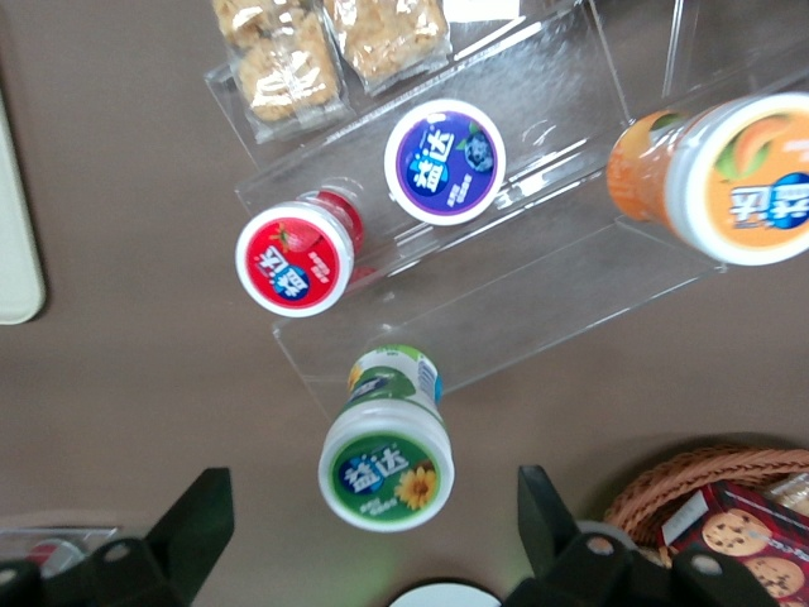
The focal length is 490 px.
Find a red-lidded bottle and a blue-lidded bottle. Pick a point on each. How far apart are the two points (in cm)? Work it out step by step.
Red-lidded bottle: at (293, 256), depth ≈ 23.1 cm
Blue-lidded bottle: at (445, 161), depth ≈ 21.6 cm
Difference in the image plane ≈ 8.2 cm
Depth difference = 23.1 - 21.6 = 1.5 cm
Straight-line distance = √(difference in the image plane² + depth difference²) = √(8.2² + 1.5²) = 8.3 cm
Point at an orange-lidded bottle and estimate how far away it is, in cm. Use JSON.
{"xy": [721, 177], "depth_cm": 15.7}
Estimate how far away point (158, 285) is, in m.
0.417
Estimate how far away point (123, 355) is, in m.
0.439
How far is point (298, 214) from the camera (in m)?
0.225
